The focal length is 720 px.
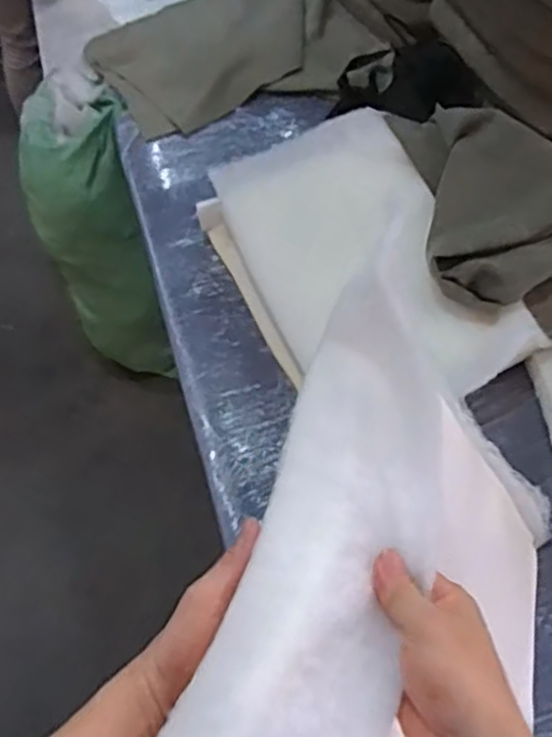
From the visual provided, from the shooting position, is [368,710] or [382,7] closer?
[368,710]

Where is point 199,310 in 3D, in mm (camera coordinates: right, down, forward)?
(-119, -90, 1124)

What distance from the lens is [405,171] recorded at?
1.076 meters

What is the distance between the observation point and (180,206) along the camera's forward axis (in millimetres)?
1267

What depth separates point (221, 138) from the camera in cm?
134.7

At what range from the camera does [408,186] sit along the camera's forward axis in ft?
3.477

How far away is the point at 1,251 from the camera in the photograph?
2.151 metres

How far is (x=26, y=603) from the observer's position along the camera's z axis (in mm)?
1669

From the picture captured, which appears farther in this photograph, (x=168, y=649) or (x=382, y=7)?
(x=382, y=7)

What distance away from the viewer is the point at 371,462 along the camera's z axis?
50.9 centimetres

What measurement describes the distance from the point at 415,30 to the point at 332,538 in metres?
1.131

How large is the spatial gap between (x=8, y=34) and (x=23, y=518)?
1248mm

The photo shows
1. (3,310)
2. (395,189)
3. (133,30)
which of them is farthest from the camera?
(3,310)

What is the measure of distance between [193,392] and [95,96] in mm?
773

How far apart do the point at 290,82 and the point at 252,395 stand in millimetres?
714

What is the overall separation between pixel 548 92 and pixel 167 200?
0.651 meters

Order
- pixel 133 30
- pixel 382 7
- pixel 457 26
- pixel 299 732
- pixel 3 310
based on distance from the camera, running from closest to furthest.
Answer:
pixel 299 732 < pixel 457 26 < pixel 382 7 < pixel 133 30 < pixel 3 310

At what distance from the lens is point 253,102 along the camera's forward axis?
1381 millimetres

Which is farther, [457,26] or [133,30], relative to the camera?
[133,30]

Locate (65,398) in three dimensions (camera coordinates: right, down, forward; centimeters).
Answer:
(-52.8, 7.5, 183.6)

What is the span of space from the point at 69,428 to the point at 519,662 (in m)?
1.322

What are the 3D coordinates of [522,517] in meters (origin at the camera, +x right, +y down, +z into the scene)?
(0.265, 0.160, 0.774)

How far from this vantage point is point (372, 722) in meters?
0.432
